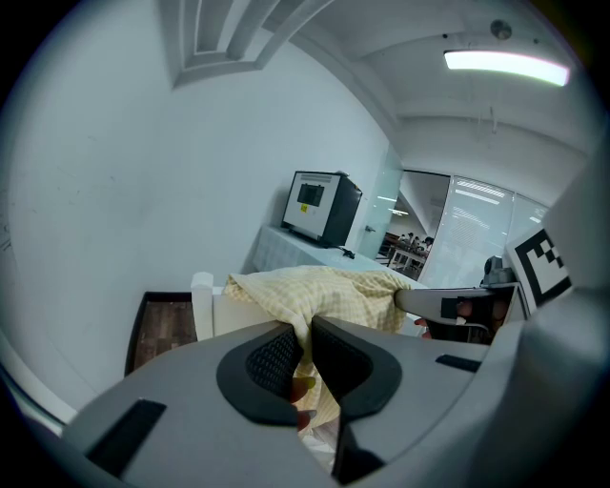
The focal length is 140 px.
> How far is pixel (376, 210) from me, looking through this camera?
Its depth is about 2.114 m.
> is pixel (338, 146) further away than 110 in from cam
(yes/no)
No
